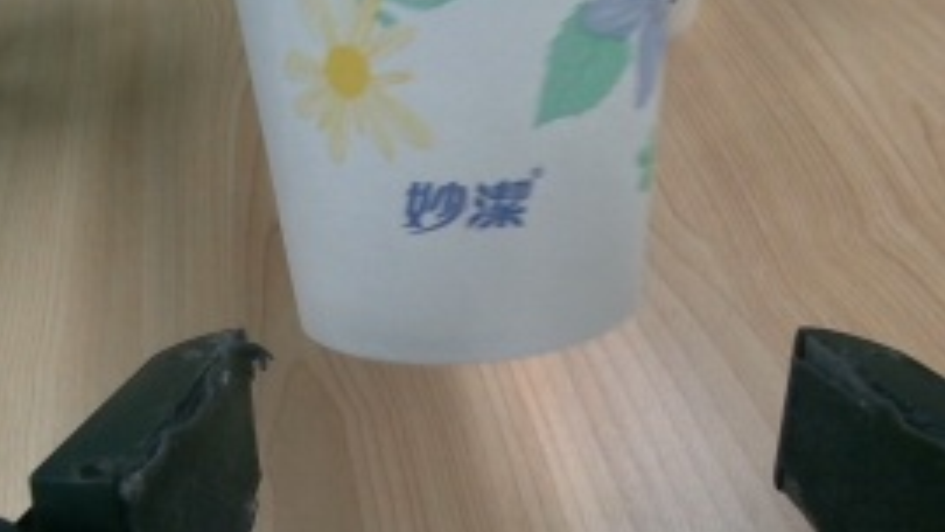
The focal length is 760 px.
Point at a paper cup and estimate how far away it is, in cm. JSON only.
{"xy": [456, 36], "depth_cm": 9.0}
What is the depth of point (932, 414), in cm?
7.4
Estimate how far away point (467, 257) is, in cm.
10.3
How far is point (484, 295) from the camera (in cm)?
10.5
